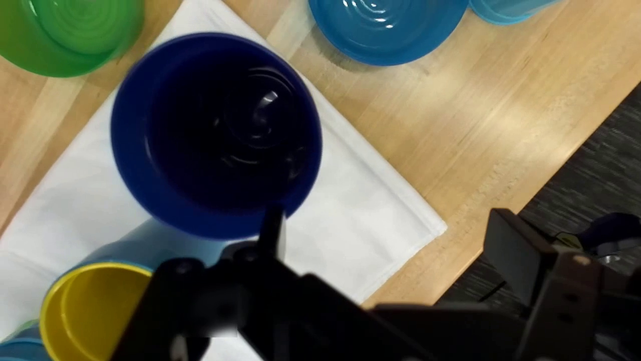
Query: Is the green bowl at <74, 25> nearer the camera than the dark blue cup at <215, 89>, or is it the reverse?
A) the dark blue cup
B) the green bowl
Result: A)
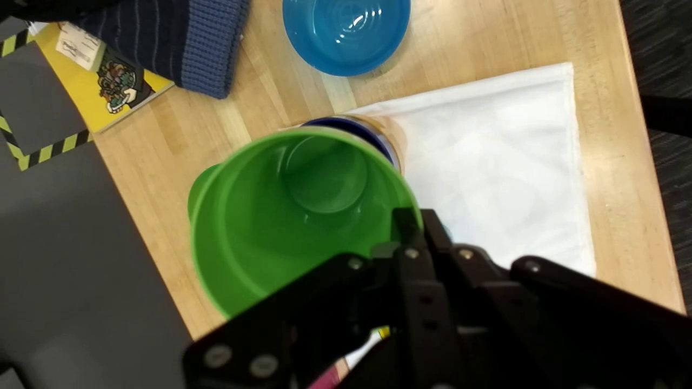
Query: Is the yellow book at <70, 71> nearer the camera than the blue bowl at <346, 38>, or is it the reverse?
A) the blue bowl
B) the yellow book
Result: A)
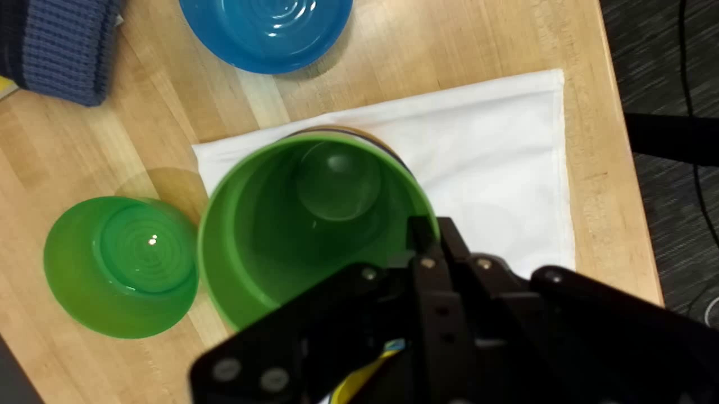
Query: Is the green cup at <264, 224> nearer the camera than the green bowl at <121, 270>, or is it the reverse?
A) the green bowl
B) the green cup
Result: B)
